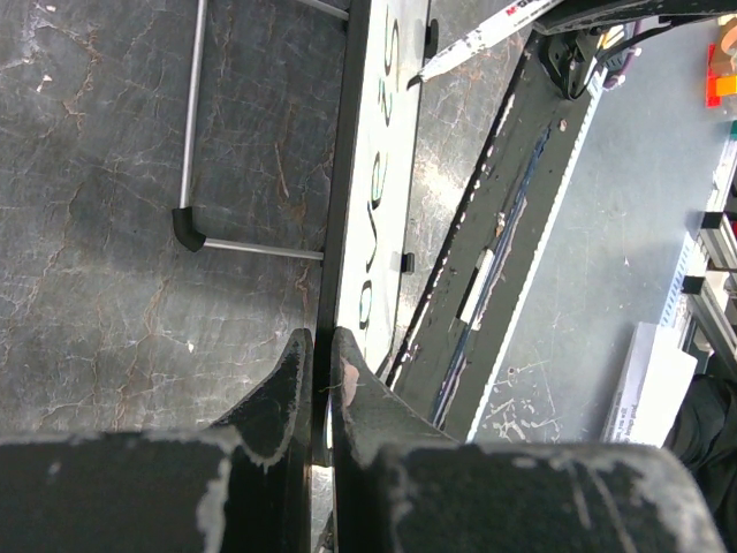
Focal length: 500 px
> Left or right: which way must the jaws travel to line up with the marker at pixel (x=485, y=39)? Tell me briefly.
Horizontally, the marker at pixel (x=485, y=39) is offset from the gripper to the right.
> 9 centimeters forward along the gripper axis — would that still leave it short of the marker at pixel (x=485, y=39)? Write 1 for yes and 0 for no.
1
